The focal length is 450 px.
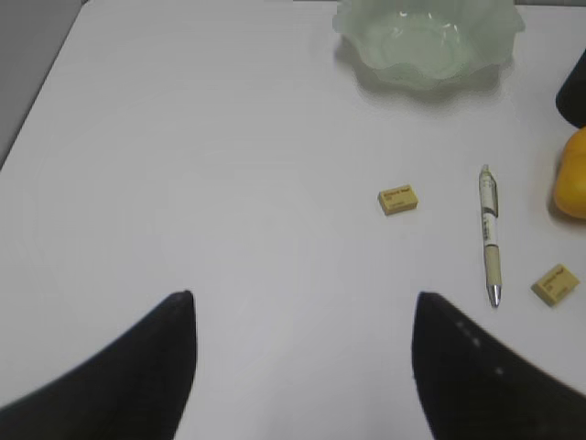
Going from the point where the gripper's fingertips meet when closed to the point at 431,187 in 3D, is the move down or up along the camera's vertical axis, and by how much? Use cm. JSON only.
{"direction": "up", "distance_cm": 4.7}

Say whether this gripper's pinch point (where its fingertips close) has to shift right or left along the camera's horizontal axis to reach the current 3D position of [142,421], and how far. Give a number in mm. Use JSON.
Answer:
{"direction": "left", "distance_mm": 30}

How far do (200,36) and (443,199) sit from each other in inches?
14.46

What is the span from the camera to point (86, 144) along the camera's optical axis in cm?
47.7

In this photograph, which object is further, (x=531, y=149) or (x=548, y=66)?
(x=548, y=66)

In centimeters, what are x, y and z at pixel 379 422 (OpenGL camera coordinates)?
(6.3, -15.8, -32.8)

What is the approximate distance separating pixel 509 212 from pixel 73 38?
0.550 metres

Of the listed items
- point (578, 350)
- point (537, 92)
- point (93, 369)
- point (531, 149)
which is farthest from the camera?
point (537, 92)

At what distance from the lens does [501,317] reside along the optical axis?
37.3 centimetres

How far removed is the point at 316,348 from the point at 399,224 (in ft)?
0.463

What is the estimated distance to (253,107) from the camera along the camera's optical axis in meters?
0.509

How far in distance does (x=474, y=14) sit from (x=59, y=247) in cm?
53.4

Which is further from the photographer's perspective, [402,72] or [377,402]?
[402,72]

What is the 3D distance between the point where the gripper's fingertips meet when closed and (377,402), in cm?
25.1

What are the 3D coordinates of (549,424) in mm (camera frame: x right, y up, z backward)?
(36, -31, -64)

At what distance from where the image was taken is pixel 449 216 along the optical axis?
427 mm

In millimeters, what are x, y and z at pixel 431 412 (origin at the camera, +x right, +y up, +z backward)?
(32, -49, -106)

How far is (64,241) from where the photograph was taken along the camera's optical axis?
411 millimetres

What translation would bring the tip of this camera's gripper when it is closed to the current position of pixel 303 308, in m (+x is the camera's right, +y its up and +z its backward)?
(0.006, -0.056, -0.255)

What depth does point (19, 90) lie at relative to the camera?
49.6cm

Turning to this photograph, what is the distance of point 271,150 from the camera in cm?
47.3

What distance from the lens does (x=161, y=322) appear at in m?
0.098

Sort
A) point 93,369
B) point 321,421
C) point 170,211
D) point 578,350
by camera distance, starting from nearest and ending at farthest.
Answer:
point 93,369, point 321,421, point 578,350, point 170,211

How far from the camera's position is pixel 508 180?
45.2 cm

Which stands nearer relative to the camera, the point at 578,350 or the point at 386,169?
the point at 578,350

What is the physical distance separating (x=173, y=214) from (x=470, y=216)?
280mm

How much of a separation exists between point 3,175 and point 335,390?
0.380 meters
